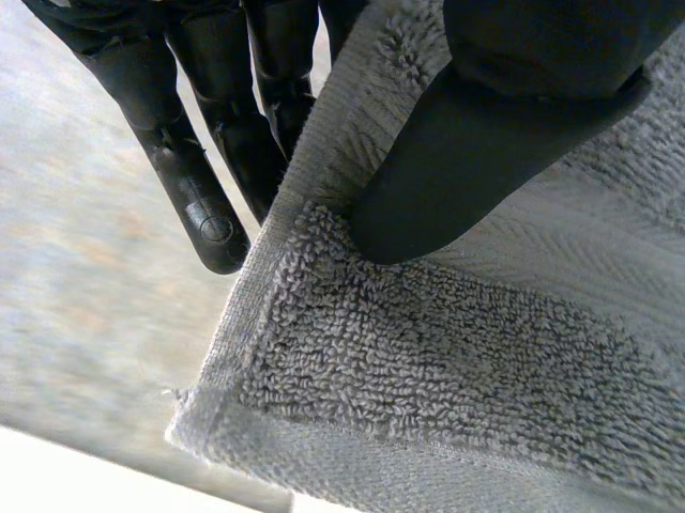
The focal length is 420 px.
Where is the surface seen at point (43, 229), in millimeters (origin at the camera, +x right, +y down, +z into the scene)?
(-420, -43, 583)

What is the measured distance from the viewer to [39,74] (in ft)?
1.910

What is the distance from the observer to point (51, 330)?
58.6 cm

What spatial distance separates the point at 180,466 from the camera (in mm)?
633

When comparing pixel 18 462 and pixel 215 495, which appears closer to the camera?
pixel 18 462

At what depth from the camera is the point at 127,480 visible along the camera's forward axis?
0.589m

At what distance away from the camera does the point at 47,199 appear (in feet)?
1.919

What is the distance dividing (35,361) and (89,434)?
128mm

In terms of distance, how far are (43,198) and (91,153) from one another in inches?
3.55

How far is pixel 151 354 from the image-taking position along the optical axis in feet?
2.037

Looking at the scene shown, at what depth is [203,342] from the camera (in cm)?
64.2

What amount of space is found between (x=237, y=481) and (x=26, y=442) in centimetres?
29.8

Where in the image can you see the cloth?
(450, 364)

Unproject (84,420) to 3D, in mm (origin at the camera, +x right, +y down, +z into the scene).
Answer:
(-372, 231, 597)

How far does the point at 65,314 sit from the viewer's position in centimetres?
59.1

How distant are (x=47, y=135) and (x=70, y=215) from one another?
0.116 m
